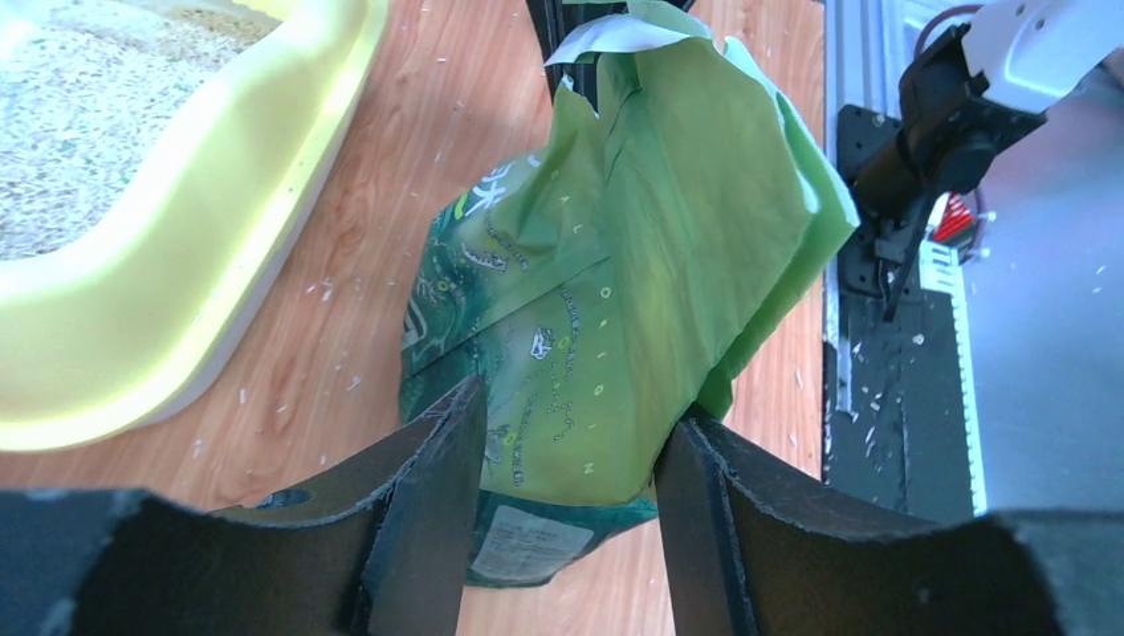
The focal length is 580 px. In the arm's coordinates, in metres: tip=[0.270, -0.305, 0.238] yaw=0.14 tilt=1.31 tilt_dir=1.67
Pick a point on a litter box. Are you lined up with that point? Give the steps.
Litter box: pixel (126, 308)
Going straight down, the gripper lands at: (512, 497)
Gap right in the image ≈ -0.165 m
Gap up in the image ≈ 0.052 m
Image right, in the arm's axes = (cos(yaw), sin(yaw)) = (cos(0.14), sin(0.14)) = (0.990, 0.140)
Image up, in the arm's axes = (-sin(yaw), cos(yaw)) = (-0.140, 0.990)
Move = gap right × image right + gap up × image up = -0.165 × (0.990, 0.140) + 0.052 × (-0.140, 0.990) = (-0.171, 0.028) m
Target = tip + move = (0.270, -0.305) + (-0.171, 0.028) = (0.099, -0.277) m
Distance to move = √((-0.171)² + 0.028²) = 0.173 m
Lined up (within 0.02 m)? 0.173 ≥ 0.02, so no
